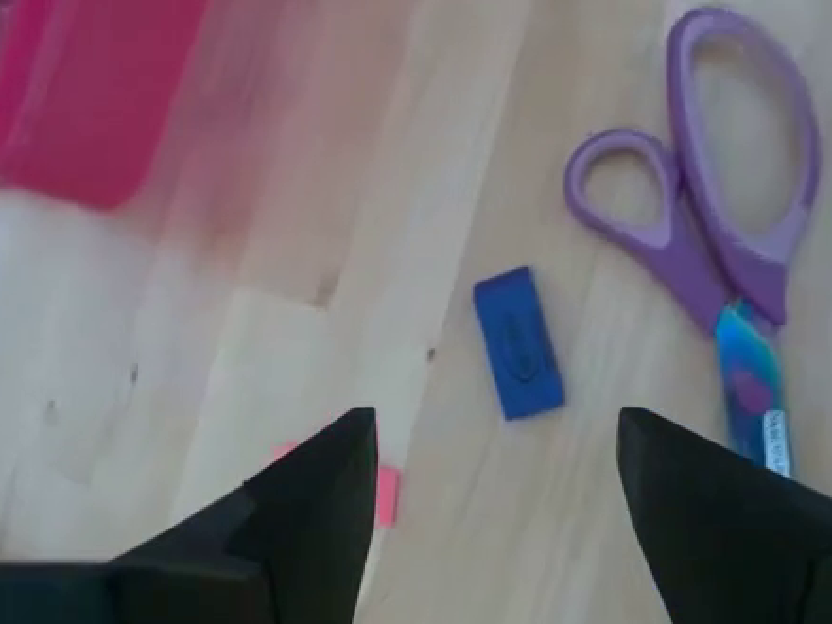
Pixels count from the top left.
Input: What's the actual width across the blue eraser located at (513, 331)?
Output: 0.8 in
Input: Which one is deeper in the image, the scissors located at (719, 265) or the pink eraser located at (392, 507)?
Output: the pink eraser
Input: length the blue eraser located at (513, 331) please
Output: 1.8 in
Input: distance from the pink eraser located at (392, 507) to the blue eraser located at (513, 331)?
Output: 3.0 in
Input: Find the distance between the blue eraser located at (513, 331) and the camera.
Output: 8.0 in
